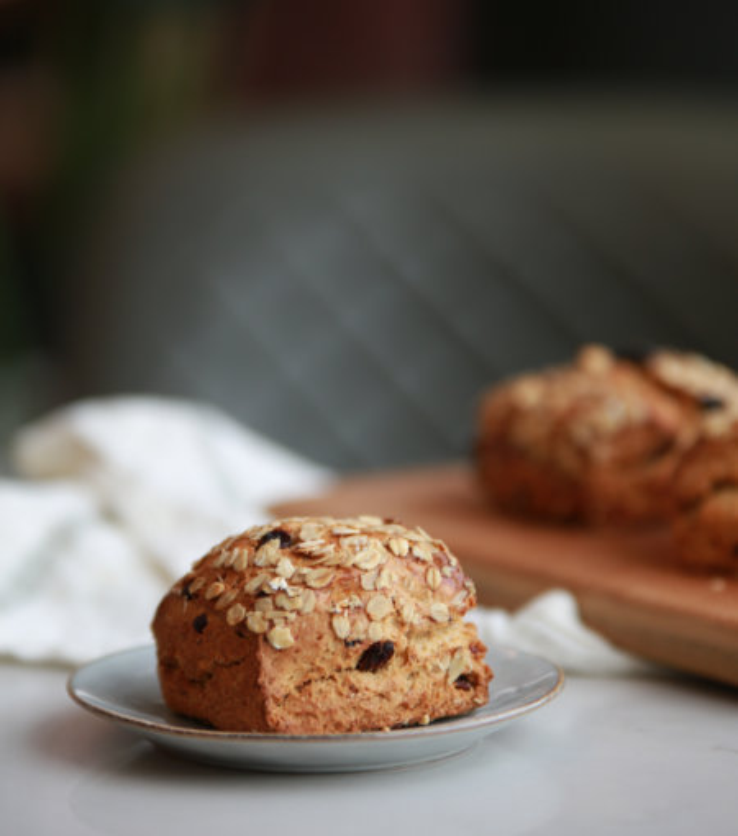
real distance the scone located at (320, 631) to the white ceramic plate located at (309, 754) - 0.04 meters.
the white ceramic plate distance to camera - 0.64 meters.
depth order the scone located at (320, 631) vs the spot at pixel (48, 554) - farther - The spot at pixel (48, 554).
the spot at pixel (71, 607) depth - 0.87 meters.
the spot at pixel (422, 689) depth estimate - 0.67 meters.
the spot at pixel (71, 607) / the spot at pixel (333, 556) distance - 0.22 meters.
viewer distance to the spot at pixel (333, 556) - 0.68 meters.
